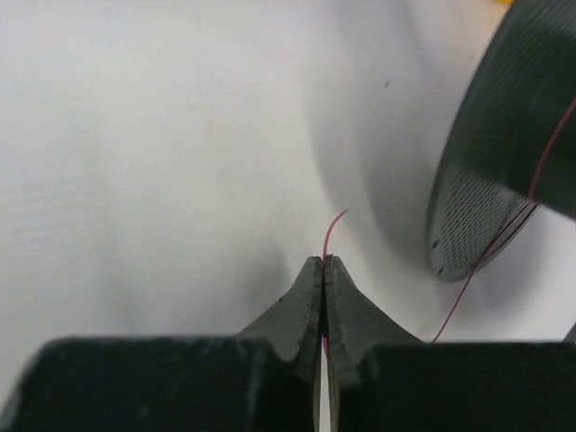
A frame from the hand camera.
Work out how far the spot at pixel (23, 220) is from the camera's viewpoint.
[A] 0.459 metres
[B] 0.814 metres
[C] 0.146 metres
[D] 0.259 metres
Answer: [C]
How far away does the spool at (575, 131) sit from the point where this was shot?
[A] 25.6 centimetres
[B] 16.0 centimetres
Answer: [B]
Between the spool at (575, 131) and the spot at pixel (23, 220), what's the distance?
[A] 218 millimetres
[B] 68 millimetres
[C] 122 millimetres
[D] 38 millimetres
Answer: [A]
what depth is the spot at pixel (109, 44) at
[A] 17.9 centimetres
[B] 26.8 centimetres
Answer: [A]
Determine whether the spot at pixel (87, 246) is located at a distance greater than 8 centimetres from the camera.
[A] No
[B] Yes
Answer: [B]
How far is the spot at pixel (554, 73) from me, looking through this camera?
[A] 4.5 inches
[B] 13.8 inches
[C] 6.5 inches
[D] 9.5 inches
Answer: [C]
